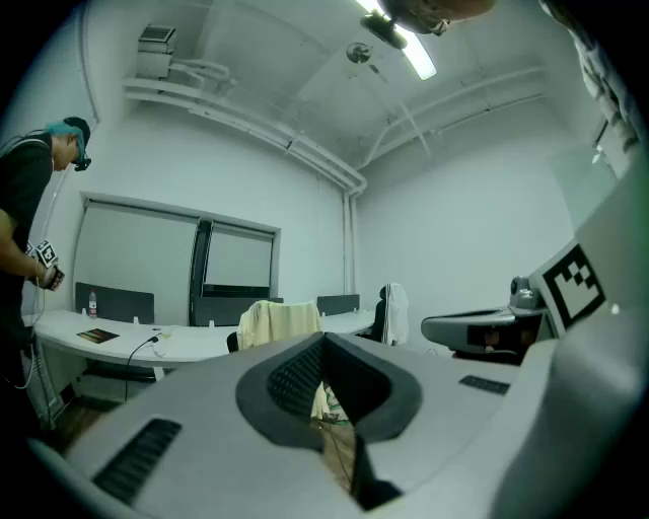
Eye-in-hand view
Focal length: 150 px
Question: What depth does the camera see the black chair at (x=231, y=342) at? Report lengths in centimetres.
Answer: 56.6 centimetres

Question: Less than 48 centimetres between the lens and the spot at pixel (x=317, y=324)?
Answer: nope

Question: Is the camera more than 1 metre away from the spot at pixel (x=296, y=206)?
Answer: yep

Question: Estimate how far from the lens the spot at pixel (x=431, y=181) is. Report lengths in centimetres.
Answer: 177.1 centimetres

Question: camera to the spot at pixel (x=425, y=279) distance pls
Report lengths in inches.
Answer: 68.4 inches

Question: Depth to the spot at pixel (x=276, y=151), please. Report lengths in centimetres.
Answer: 175.6 centimetres

